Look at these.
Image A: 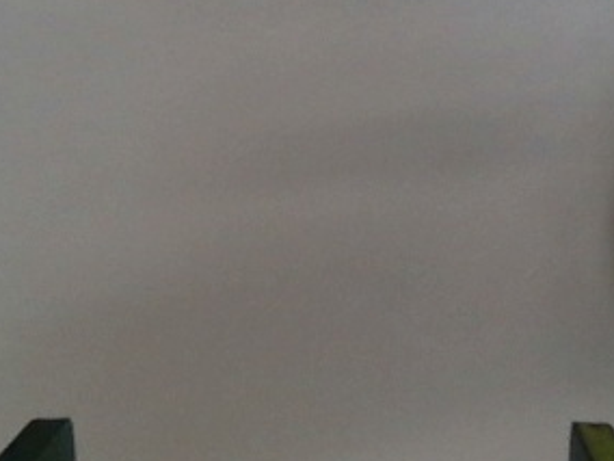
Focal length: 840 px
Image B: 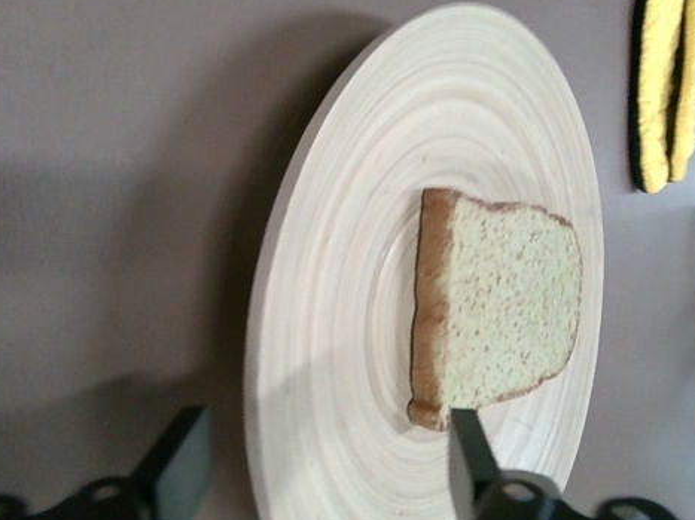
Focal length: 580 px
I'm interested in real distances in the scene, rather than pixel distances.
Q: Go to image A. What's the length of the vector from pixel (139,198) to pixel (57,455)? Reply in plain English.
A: The straight-line distance between pixel (139,198) and pixel (57,455) is 30.1 cm.
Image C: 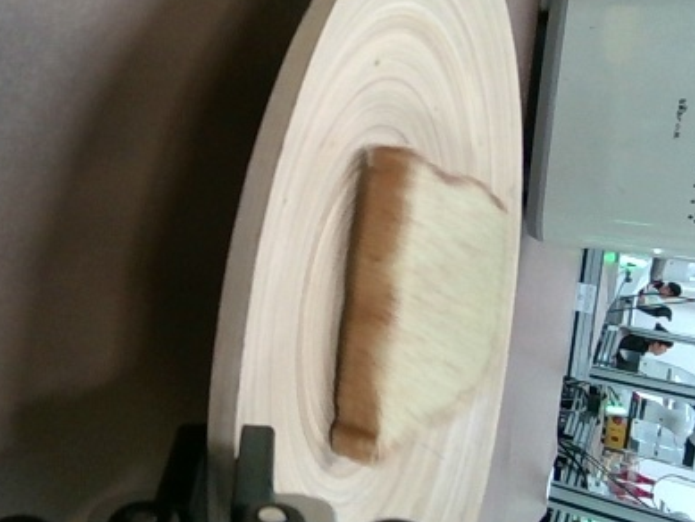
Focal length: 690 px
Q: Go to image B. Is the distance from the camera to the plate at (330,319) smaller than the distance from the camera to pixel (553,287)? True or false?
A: true
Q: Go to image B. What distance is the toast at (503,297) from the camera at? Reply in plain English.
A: The image puts the toast at (503,297) at a depth of 29.7 cm.
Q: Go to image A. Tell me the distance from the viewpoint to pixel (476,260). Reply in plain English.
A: Pixel (476,260) has a depth from the camera of 50.7 cm.
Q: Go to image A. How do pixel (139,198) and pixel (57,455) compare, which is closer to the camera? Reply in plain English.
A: Between pixel (57,455) and pixel (139,198), the nearer to the camera turns out to be pixel (57,455).
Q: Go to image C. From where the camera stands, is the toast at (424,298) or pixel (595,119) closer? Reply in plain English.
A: Between the toast at (424,298) and pixel (595,119), the lens is nearest to the toast at (424,298).
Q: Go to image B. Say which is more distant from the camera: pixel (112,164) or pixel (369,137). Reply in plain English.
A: Of pixel (112,164) and pixel (369,137), the one farther from the camera is pixel (369,137).
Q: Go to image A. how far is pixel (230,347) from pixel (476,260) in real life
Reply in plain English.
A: A straight line from pixel (476,260) to pixel (230,347) would be 15.5 cm long.
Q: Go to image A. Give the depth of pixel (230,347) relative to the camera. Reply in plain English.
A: Looking through the camera, pixel (230,347) is about 48.2 cm away.
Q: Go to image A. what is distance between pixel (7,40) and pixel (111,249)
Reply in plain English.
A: The estimated distance from pixel (111,249) to pixel (7,40) is 11.7 cm.
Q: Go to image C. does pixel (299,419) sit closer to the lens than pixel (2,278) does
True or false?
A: false
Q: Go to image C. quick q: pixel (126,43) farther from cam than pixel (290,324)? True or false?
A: false
